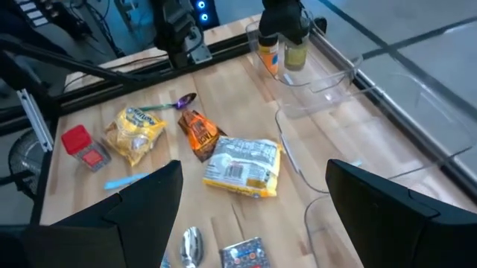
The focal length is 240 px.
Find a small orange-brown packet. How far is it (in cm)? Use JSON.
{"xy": [203, 131], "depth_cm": 52.5}
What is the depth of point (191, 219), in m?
0.428
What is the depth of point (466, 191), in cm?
38.6
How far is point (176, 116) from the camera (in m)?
0.584
